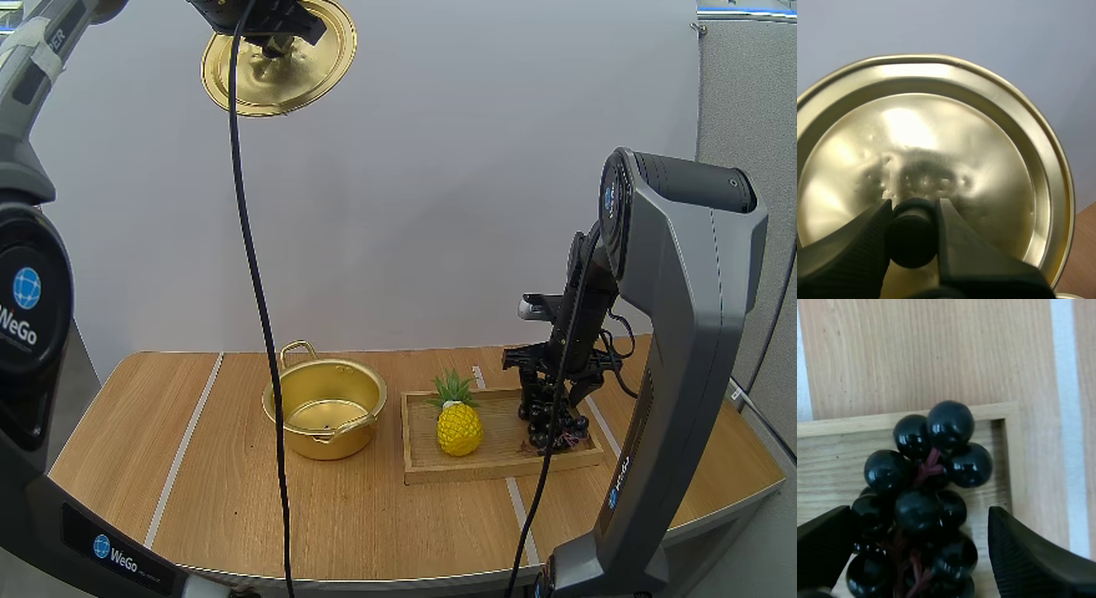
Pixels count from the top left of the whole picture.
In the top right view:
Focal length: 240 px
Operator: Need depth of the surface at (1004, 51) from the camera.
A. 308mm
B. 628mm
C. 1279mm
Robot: A
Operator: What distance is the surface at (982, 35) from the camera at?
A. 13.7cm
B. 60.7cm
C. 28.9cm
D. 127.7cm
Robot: C
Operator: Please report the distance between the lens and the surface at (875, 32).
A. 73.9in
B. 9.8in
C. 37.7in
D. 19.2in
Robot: B
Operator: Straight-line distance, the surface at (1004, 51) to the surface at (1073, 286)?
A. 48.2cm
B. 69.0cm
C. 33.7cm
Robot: A
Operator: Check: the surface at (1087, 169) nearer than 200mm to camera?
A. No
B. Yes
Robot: A
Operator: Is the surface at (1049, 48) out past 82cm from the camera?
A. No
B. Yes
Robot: A
